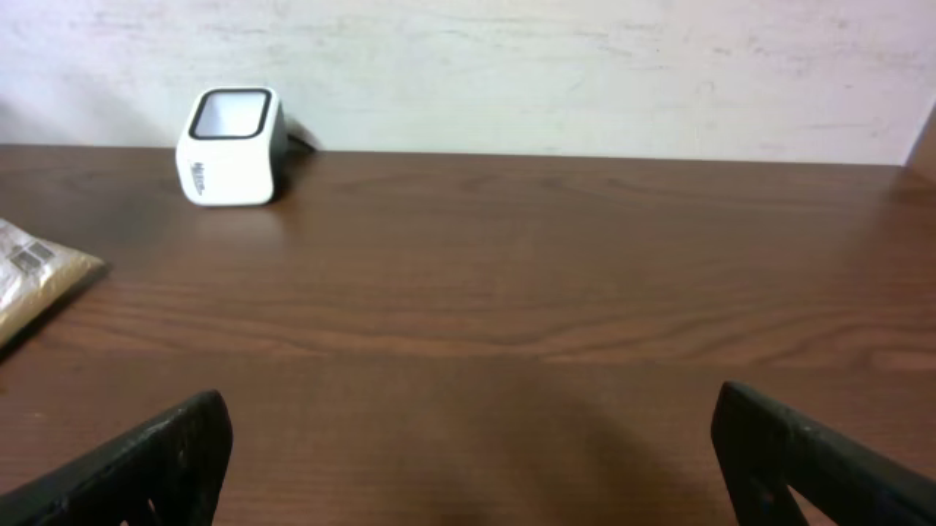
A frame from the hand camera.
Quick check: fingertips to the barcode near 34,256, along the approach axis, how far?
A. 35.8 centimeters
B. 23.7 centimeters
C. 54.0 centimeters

B.

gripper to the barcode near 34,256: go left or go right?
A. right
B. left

B.

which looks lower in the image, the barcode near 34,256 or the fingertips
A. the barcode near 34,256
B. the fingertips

B.

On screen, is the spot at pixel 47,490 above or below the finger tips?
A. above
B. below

B.

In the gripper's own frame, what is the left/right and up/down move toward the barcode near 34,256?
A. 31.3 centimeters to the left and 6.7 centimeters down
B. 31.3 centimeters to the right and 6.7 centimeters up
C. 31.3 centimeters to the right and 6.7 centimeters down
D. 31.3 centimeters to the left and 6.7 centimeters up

A.

